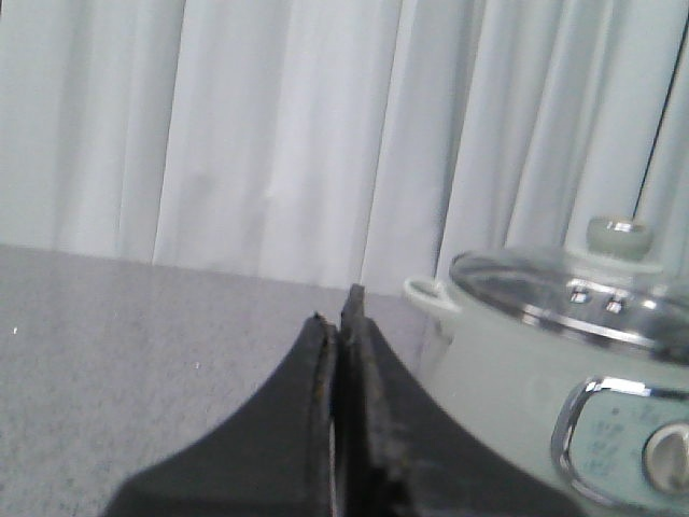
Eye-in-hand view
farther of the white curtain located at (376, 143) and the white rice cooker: the white curtain
